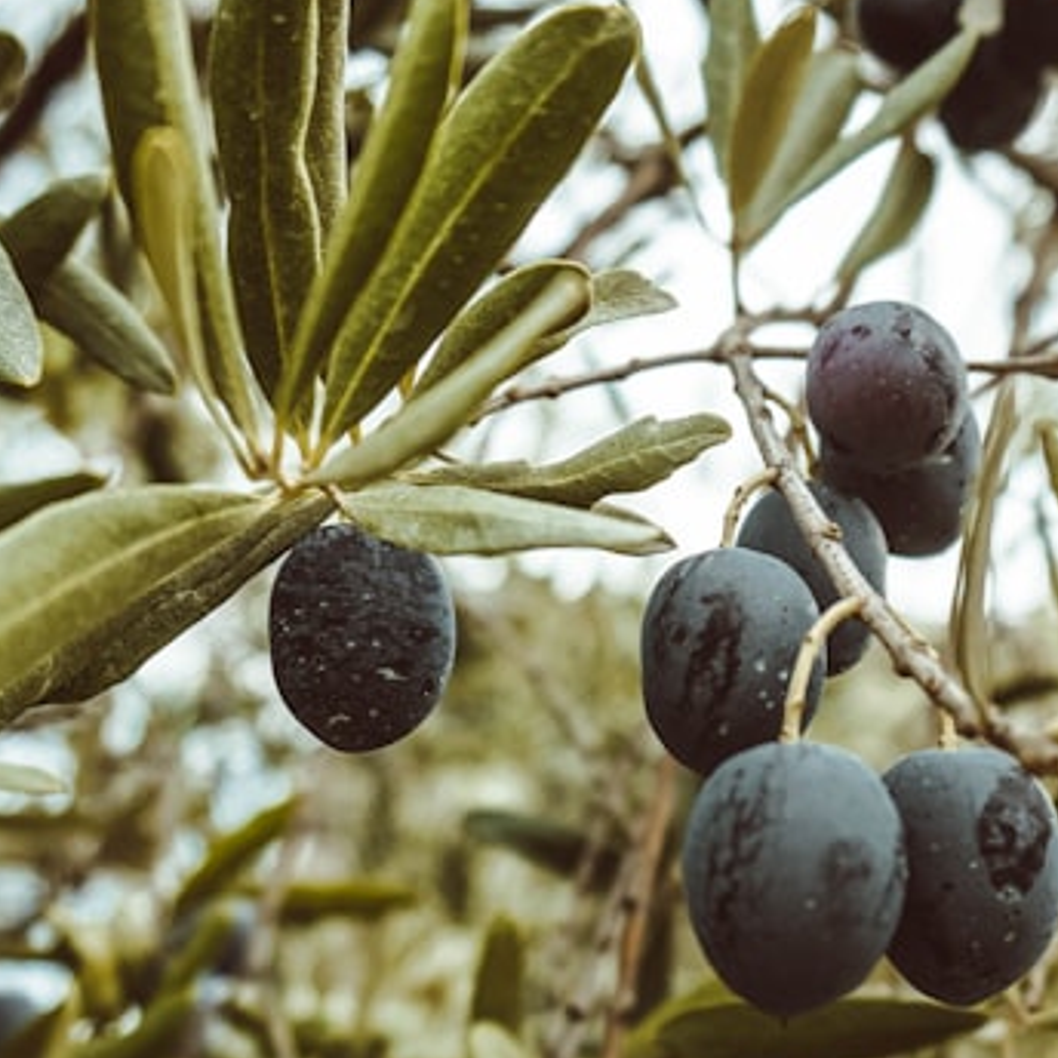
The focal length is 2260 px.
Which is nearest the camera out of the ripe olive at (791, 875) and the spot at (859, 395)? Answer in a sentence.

Between the ripe olive at (791, 875) and the spot at (859, 395), the one more in the foreground is the ripe olive at (791, 875).

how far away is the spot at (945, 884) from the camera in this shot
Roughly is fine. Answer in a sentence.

Seen from the camera, the spot at (945, 884) lies at a depth of 19 cm.

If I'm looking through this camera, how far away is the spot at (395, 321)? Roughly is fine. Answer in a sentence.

The image puts the spot at (395, 321) at a depth of 18 cm.

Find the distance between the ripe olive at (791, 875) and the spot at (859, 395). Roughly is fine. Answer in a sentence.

Taking depth into account, the ripe olive at (791, 875) and the spot at (859, 395) are 6 cm apart.

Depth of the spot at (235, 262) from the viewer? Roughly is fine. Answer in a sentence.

The camera is separated from the spot at (235, 262) by 18 cm.

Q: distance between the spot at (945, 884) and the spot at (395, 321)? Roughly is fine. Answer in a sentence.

The distance from the spot at (945, 884) to the spot at (395, 321) is 6 cm.

